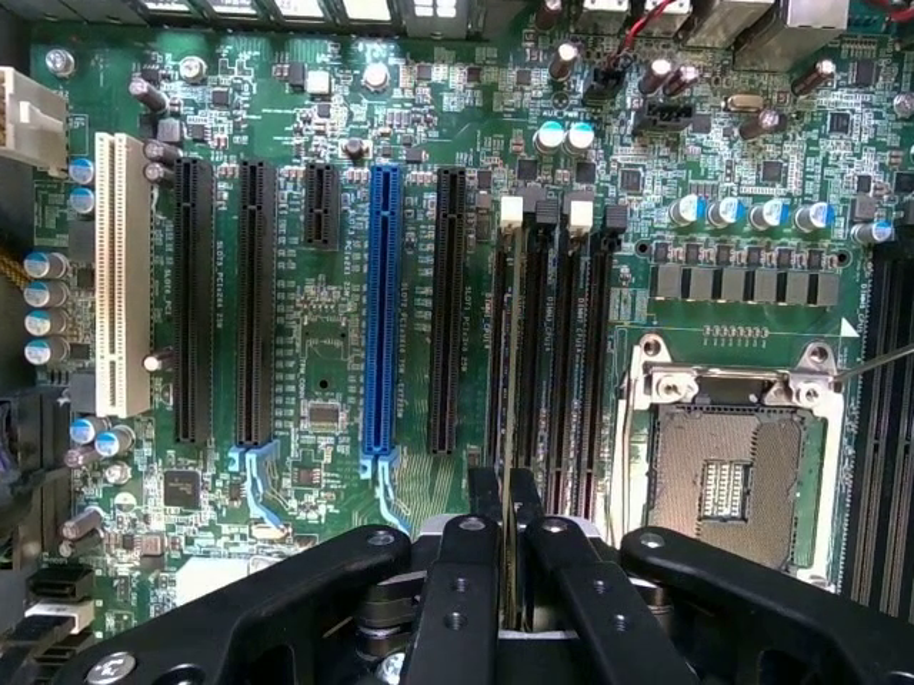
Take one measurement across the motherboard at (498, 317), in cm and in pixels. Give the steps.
Physical size ≈ 27.2 cm
Edge pixels: (30, 331), (869, 306)
Apparent size = √((869 − 30)² + (331 − 306)²) = 839 px
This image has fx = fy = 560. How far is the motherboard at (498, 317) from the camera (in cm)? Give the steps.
Distance = focal length × physical size / apparent size = 560 × 27.2 / 839 = 18.2 cm
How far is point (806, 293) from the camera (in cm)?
17.8
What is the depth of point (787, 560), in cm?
19.0
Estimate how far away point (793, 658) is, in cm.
8.6
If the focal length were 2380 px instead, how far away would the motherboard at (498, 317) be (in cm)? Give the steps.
Distance = focal length × physical size / apparent size = 2380 × 27.2 / 839 = 77.2 cm
